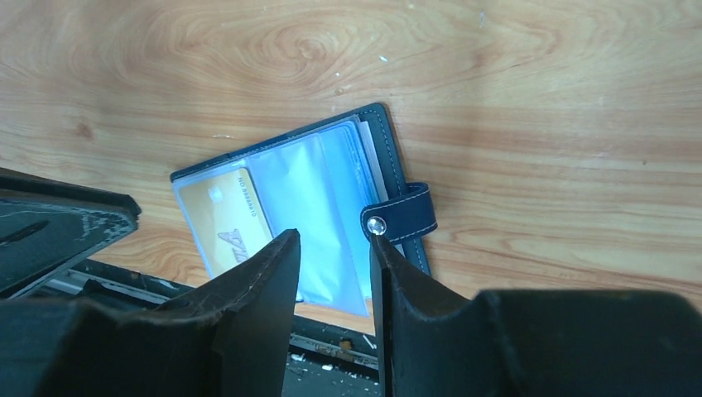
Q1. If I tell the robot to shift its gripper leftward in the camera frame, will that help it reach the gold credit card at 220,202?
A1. yes

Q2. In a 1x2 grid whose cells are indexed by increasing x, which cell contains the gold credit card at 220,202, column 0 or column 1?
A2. column 0

